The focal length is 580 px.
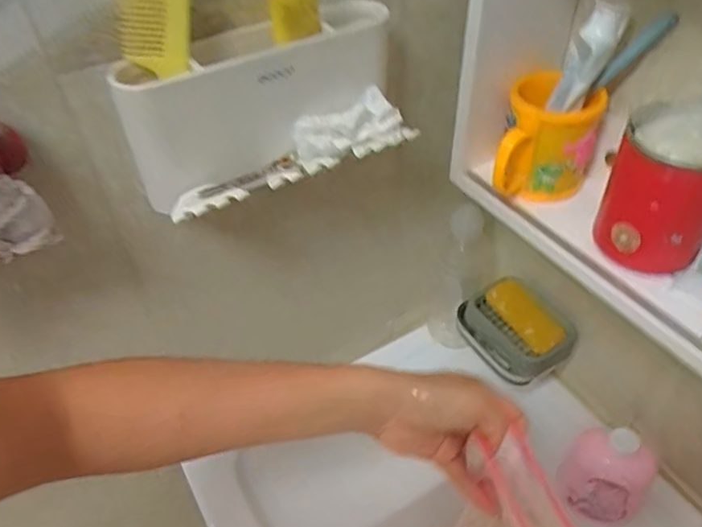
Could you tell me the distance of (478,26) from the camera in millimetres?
511

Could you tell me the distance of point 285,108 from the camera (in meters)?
0.49

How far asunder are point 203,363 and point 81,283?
0.16 meters

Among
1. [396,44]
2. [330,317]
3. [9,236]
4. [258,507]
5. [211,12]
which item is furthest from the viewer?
[330,317]

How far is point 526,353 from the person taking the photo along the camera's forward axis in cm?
70.2

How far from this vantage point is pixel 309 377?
1.365 ft

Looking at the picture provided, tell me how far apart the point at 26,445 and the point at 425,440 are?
0.905 feet

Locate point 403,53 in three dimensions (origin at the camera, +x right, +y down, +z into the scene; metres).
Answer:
(0.051, -0.204, 0.570)

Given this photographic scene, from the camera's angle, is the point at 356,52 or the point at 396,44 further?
the point at 396,44

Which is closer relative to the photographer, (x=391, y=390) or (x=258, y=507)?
(x=391, y=390)

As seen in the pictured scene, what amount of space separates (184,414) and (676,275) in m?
0.41

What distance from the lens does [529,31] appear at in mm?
535

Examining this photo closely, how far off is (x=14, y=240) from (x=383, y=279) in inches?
18.21

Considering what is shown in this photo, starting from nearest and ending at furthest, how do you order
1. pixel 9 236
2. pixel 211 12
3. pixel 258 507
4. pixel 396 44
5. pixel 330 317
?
1. pixel 9 236
2. pixel 211 12
3. pixel 396 44
4. pixel 258 507
5. pixel 330 317

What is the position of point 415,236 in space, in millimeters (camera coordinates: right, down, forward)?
(81, -33, 739)

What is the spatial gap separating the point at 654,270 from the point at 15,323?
0.55m

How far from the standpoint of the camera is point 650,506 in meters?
0.68

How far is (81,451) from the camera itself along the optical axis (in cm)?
36.0

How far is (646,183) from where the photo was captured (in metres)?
0.47

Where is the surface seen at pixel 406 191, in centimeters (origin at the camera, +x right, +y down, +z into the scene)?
(6.3, -8.1, 66.5)

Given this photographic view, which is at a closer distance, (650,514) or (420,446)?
(420,446)

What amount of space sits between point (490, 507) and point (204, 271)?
335 millimetres

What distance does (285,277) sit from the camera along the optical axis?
63.9 cm
